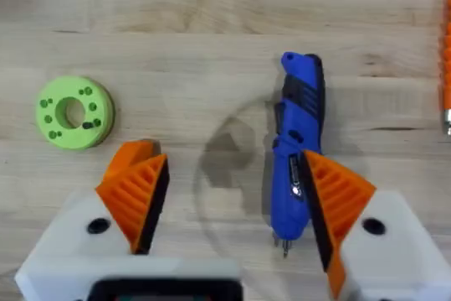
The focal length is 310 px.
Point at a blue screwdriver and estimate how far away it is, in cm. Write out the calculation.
Position in the image: (300, 108)
Edge pixels: (287, 254), (304, 55)
Apparent size = √((304 − 287)² + (254 − 55)²) = 200 px
Physical size ≈ 22.3 cm
Distance from the camera = focal length × physical size / apparent size = 310 × 22.3 / 200 = 34.6 cm
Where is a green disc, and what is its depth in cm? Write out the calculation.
Position in the image: (66, 90)
Edge pixels: (36, 112), (114, 112)
Apparent size = 114 − 36 = 78 px
Physical size ≈ 9.2 cm
Distance from the camera = focal length × physical size / apparent size = 310 × 9.2 / 78 = 36.6 cm
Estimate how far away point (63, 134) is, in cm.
36.6
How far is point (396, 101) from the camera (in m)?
0.355
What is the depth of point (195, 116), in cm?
37.3
